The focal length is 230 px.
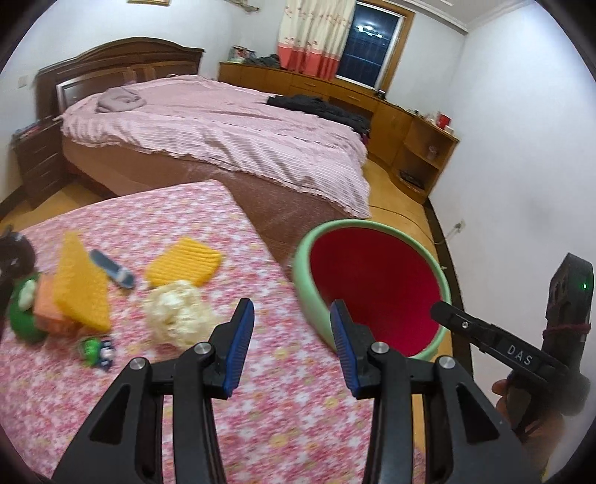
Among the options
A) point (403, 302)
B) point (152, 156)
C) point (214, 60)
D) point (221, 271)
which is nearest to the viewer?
point (221, 271)

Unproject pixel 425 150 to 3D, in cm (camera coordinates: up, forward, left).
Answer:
(101.7, 200.1, -138.7)

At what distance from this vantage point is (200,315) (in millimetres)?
177

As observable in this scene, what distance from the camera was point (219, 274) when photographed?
0.831 ft

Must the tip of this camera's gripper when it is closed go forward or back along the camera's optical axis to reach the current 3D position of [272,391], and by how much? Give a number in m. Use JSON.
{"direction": "forward", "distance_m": 0.044}

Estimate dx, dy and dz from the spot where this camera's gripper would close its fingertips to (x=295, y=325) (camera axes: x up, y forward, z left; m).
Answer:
(-0.048, 0.098, -0.001)

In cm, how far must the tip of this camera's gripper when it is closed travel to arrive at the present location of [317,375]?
11.3

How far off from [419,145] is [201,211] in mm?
2474

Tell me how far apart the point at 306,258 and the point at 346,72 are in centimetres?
344.0

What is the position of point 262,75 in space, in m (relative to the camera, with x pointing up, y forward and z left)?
(2.296, 2.424, 0.451)

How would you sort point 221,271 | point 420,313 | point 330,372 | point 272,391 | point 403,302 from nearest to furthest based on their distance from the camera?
point 272,391 → point 330,372 → point 221,271 → point 420,313 → point 403,302

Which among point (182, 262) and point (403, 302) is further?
point (403, 302)

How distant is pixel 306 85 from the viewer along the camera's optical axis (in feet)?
7.856

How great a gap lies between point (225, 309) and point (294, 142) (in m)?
0.751

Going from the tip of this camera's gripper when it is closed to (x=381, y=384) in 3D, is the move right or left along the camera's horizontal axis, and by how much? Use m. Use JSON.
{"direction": "right", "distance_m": 0.026}

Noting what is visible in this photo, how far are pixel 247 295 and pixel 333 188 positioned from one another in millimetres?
499

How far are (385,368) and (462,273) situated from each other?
1.473 metres

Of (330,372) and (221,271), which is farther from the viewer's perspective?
(221,271)

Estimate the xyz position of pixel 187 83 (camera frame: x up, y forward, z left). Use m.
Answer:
(1.534, 1.582, 1.026)

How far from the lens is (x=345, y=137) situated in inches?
40.66

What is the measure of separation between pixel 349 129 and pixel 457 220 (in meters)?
1.018

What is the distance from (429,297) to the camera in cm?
32.5

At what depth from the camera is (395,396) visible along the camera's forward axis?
0.165 feet

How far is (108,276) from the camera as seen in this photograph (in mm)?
198

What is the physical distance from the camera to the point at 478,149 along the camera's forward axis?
48.93 inches

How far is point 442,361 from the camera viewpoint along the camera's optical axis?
0.062 meters

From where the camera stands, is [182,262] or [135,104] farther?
[135,104]
